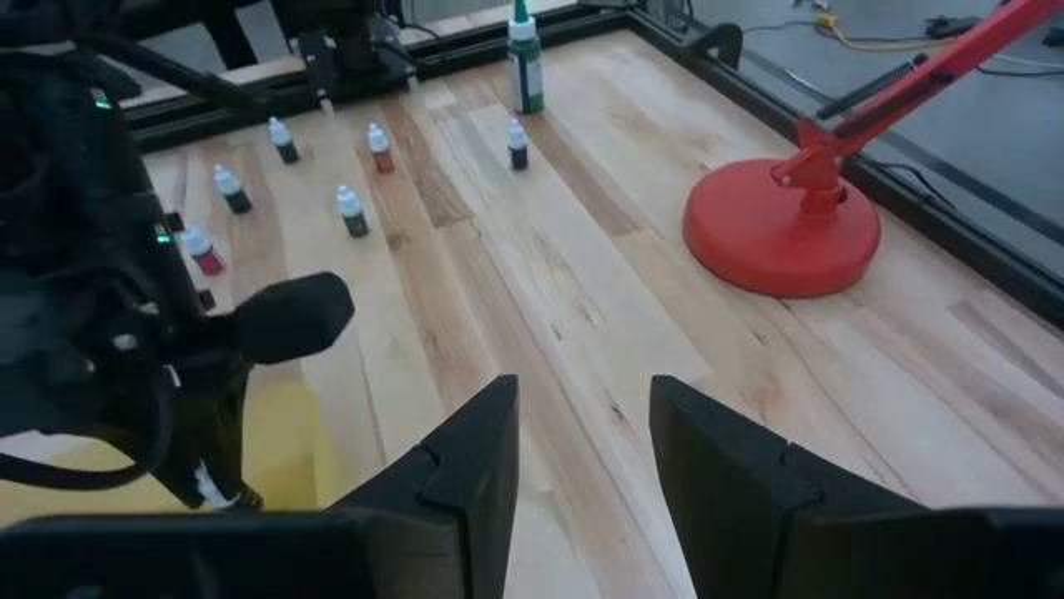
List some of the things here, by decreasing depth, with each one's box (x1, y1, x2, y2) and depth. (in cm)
small dropper bottle: [269, 116, 299, 165], 56.7 cm
green glue bottle: [509, 0, 545, 115], 56.3 cm
small dropper bottle: [367, 123, 396, 173], 54.9 cm
small dropper bottle: [509, 118, 529, 171], 53.3 cm
small dropper bottle: [214, 165, 253, 215], 51.1 cm
small dropper bottle: [336, 185, 369, 238], 47.0 cm
red desk lamp: [683, 0, 1064, 298], 41.4 cm

